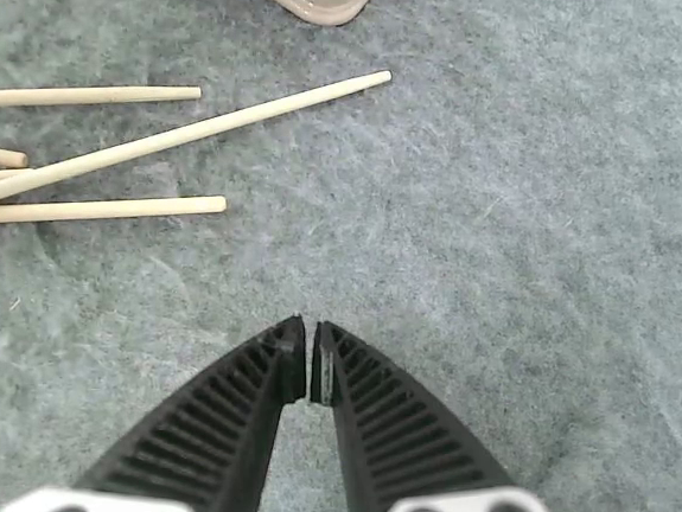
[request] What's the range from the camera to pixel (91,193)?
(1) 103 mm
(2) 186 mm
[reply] 2
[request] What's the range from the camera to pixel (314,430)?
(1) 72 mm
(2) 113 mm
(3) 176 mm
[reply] 3
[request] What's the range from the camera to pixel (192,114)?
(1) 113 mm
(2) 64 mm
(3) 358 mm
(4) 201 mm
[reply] 4
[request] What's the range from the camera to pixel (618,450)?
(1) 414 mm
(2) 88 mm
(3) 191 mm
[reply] 3
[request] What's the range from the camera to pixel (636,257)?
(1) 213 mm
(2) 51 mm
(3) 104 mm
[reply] 1
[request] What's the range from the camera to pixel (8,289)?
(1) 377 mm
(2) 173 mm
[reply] 2
